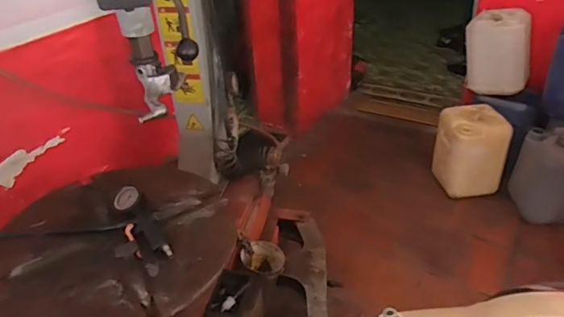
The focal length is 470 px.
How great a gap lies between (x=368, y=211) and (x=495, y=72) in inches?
36.20

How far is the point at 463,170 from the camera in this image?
2.160 metres

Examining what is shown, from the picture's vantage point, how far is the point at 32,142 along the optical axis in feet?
4.534

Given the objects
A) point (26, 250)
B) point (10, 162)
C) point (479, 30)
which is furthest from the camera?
point (479, 30)

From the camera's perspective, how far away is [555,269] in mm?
1839

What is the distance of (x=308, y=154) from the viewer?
251.2 centimetres

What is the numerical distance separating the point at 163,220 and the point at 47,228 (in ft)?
0.989

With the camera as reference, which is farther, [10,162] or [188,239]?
[10,162]

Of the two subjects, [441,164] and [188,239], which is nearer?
[188,239]

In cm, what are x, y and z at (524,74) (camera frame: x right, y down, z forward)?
(115.2, -40.0, 225.1)

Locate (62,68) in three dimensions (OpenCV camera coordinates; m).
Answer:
(-0.656, -0.268, 1.415)

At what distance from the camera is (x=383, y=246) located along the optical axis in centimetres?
213.7

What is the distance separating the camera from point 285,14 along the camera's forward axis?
2367mm

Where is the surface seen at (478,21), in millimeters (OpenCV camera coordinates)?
(957, -670, 2308)

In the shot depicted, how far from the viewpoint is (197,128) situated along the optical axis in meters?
1.469

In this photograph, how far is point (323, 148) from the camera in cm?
259.5

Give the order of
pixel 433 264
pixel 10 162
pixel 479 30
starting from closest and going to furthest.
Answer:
pixel 10 162 → pixel 433 264 → pixel 479 30

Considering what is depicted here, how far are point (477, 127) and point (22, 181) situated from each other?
1.792 m

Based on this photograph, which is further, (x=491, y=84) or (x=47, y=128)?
(x=491, y=84)

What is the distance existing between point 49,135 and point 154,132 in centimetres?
42.5

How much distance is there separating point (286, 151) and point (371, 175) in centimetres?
45.3

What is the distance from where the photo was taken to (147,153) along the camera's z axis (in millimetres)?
1804

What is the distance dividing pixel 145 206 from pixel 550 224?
1.779 metres
